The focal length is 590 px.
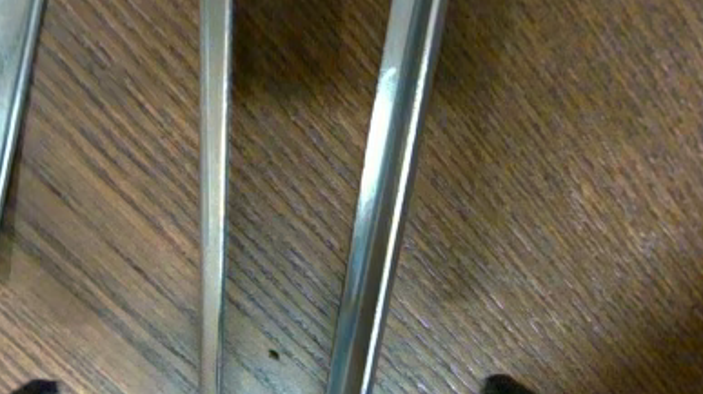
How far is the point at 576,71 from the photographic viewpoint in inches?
4.36

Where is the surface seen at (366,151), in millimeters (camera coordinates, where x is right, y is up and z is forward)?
(2, 8, 106)

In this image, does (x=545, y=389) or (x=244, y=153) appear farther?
(x=545, y=389)

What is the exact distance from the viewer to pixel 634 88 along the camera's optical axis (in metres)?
0.11

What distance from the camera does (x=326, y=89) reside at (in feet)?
0.34

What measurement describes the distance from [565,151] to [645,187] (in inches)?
0.70

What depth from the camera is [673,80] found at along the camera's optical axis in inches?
4.49

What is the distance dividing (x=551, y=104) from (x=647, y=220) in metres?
0.03

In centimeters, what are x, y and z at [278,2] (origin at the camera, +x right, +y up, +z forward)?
(-1.2, 3.2, 9.7)

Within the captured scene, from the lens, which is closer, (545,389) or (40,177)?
(40,177)

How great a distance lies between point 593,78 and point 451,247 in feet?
0.13

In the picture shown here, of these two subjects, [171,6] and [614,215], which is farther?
[614,215]

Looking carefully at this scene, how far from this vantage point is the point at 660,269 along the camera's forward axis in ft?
0.40

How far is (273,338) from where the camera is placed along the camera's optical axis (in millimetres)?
114

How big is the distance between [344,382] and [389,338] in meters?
0.01

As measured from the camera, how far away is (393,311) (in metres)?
0.12

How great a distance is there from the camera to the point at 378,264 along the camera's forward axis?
0.365 ft

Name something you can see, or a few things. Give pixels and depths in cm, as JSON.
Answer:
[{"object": "tabletop", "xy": [654, 146], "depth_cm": 11.7}]
